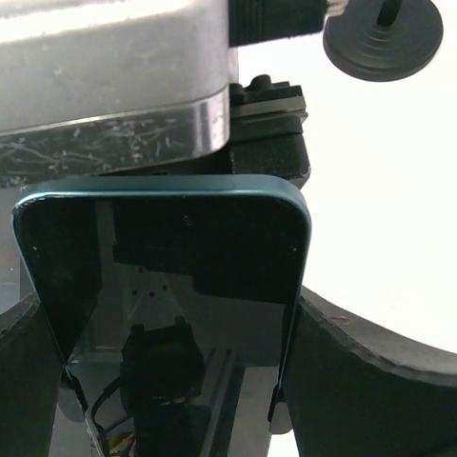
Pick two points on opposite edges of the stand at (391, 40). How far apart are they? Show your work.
Actual size ≈ 11.2 cm
Edge pixels: (324, 40), (441, 40)
Apparent size = 441 - 324 = 117 px
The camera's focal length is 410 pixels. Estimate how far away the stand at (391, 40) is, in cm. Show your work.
Depth = focal length * actual size / apparent size = 410 * 11.2 / 117 = 39.2 cm
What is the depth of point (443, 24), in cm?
42.2
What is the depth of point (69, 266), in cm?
11.3
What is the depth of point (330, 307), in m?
0.11
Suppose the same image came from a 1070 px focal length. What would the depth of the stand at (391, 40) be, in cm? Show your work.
Depth = focal length * actual size / apparent size = 1070 * 11.2 / 117 = 102.4 cm
